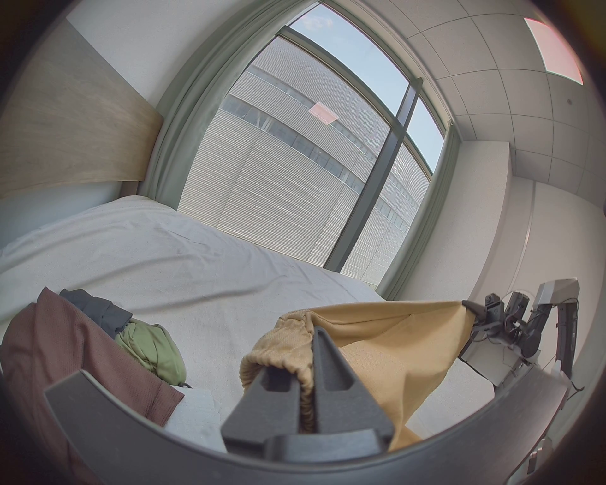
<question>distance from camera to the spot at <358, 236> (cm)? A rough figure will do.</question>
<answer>144</answer>
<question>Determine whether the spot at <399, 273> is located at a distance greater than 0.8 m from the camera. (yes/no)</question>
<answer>Yes.</answer>
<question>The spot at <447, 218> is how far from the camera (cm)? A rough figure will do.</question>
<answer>165</answer>
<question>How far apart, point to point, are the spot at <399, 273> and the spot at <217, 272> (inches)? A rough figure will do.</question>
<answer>73</answer>
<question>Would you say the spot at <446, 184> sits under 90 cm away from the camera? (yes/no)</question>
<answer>No.</answer>
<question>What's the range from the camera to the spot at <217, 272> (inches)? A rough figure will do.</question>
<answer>20</answer>
